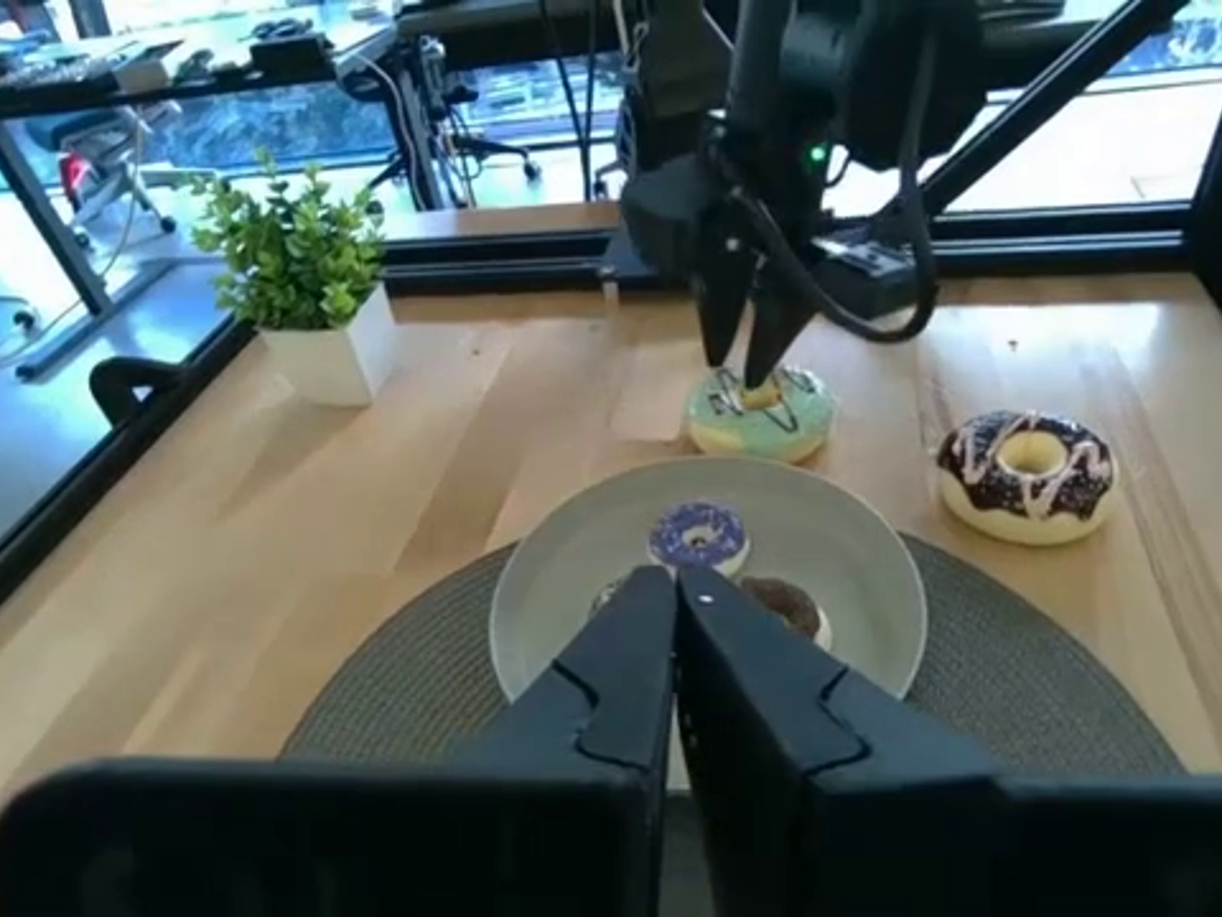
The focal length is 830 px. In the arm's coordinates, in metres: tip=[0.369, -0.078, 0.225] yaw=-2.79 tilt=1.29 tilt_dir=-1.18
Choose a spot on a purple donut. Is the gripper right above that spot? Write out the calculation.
Purple donut: at (701, 538)
Spot straight below the gripper: below the image
Offset right in the image ≈ 0.022 m
Offset up in the image ≈ 0.239 m
Image right, in the arm's axes = (cos(yaw), sin(yaw)) = (cos(-2.79), sin(-2.79)) = (-0.939, -0.344)
Image up, in the arm's axes = (-sin(yaw), cos(yaw)) = (0.344, -0.939)
Move = offset right × image right + offset up × image up = 0.022 × (-0.939, -0.344) + 0.239 × (0.344, -0.939) = (0.062, -0.232) m
New position = tip + move = (0.369, -0.078) + (0.062, -0.232) = (0.431, -0.310) m
Distance to move = √(0.062² + (-0.232)²) = 0.240 m
Lined up (within 0.02 m)? 0.240 ≥ 0.02, so no
